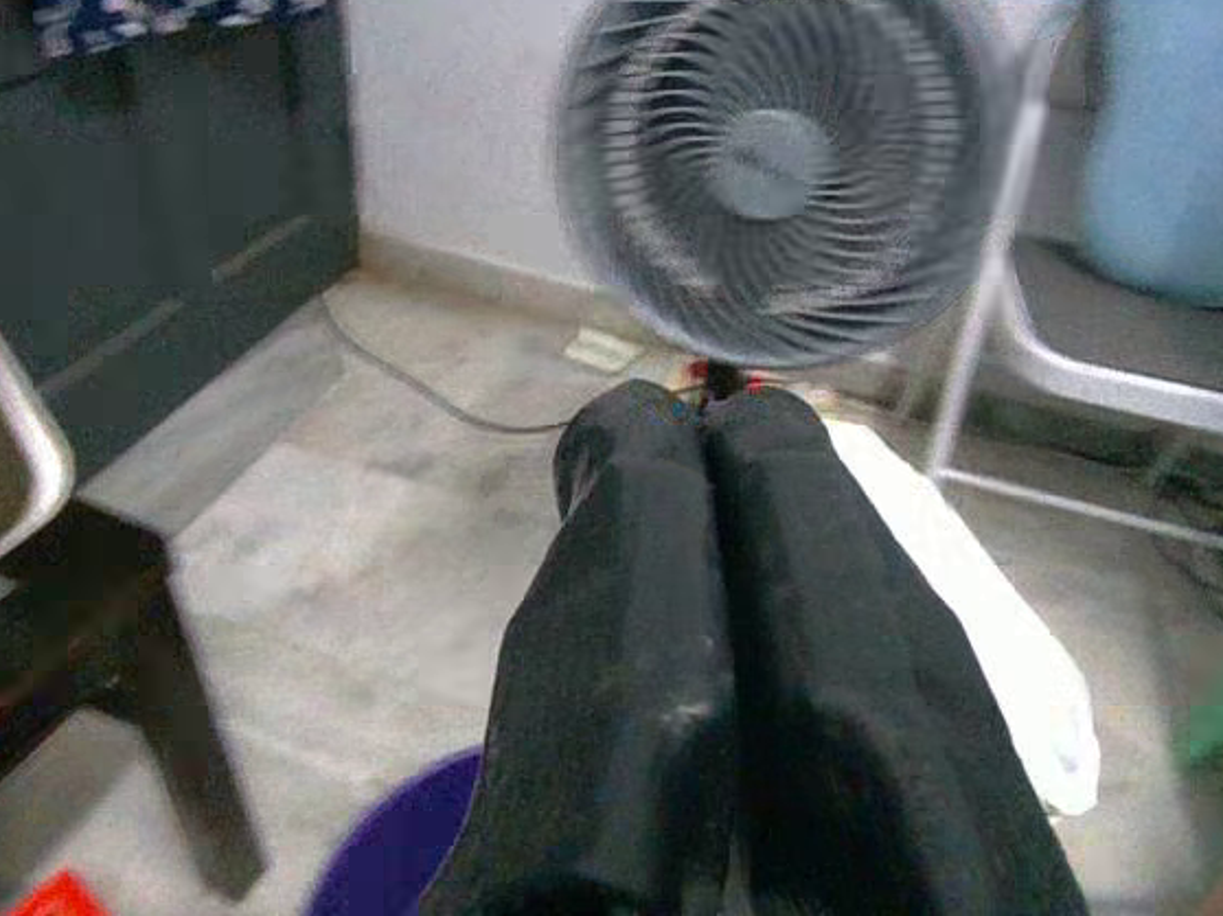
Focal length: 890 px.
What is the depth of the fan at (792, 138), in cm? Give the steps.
Physical size ≈ 24.3 cm
Endpoints: (563, 93), (995, 179)
Size in pixels = sqrt((995 - 563)^2 + (179 - 93)^2) = 440 px
Depth = focal length * physical size / size in pixels = 890 * 24.3 / 440 = 49.2 cm
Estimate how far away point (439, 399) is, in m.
1.313
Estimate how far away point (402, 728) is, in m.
0.905
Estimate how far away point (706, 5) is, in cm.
48.1
